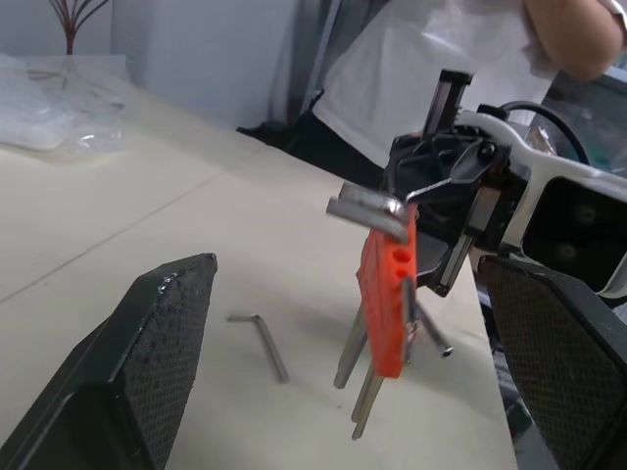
point (588, 305)-point (549, 198) closer to camera: Point (588, 305)
3D distance between point (494, 137) and point (588, 305): 13 cm
point (538, 250) depth estimate: 17 cm
depth offset point (494, 137) relative to point (596, 384): 11 cm
